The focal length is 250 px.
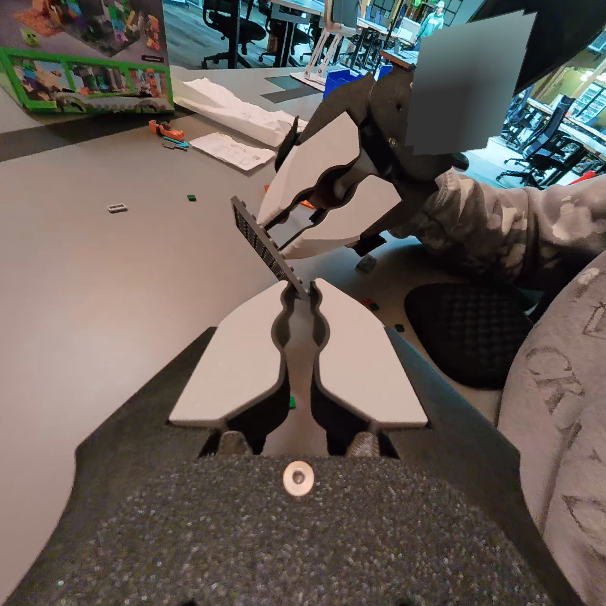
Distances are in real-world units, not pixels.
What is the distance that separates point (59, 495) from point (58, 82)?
446 millimetres

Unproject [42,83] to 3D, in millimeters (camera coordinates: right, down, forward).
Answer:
(-309, -261, 302)

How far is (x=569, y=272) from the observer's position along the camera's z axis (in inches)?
11.31

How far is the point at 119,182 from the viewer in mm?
285

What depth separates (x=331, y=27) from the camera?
768 mm

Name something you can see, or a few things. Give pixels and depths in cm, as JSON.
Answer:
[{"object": "orange build", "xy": [165, 131], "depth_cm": 36.4}, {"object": "chair", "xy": [465, 334], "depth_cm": 26.9}, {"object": "dark grey studded Lego plate", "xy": [262, 246], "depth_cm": 14.0}, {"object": "green Lego box", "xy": [85, 65], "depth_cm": 31.9}]

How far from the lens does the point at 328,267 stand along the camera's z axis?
300 mm

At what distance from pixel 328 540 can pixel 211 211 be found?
0.319 metres

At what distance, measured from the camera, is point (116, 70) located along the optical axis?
343mm

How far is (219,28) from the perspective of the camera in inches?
100.50

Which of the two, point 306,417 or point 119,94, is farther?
point 119,94

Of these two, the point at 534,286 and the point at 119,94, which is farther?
the point at 119,94

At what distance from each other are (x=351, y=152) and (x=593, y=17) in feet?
0.335

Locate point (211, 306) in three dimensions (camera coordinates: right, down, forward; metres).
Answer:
(-0.080, 0.003, 0.223)

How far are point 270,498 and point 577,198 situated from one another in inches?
15.37

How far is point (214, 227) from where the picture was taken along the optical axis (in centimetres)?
28.6

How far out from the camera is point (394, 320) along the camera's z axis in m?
0.279

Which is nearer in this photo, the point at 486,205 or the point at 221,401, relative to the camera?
the point at 221,401
